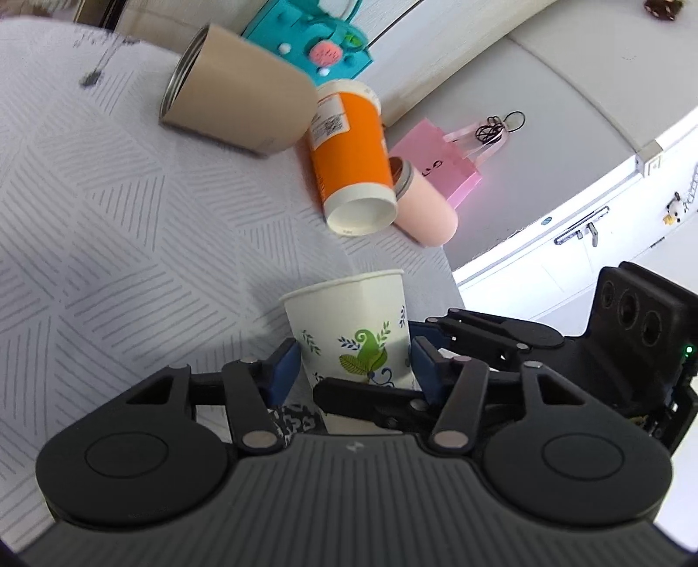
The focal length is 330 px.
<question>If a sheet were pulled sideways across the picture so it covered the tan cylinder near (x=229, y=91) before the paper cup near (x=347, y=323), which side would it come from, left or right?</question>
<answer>left</answer>
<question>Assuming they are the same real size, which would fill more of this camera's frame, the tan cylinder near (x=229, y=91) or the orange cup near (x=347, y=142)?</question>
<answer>the tan cylinder</answer>
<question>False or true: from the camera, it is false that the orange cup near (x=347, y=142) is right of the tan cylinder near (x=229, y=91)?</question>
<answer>false</answer>
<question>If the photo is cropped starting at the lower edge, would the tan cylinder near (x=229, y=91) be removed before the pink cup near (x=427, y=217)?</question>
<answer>no</answer>
